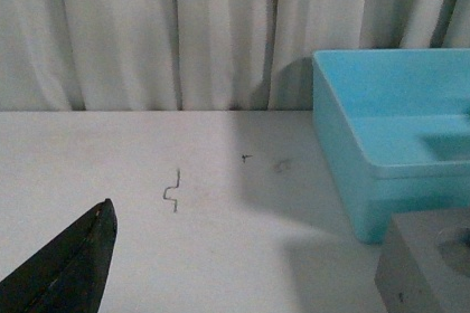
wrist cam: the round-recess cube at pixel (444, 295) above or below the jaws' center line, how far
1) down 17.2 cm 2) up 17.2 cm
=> 1)
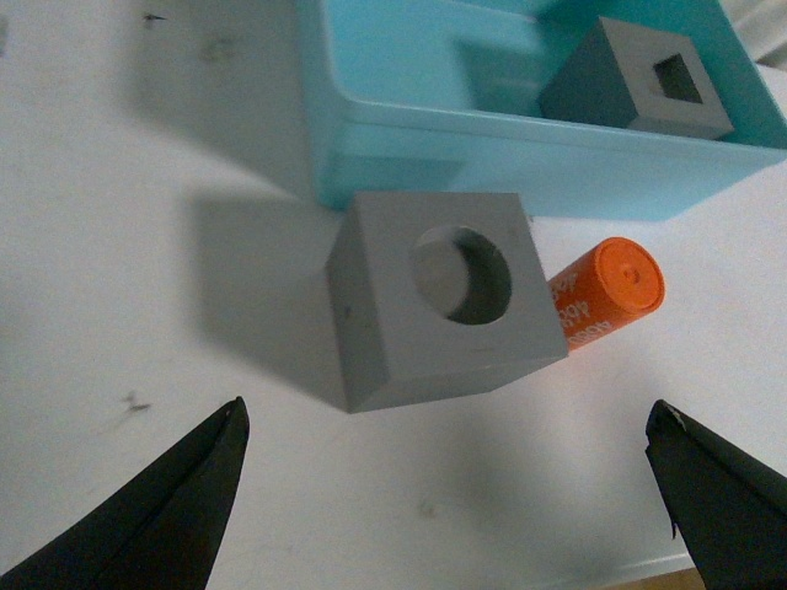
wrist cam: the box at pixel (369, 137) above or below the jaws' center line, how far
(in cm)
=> up 2.0 cm
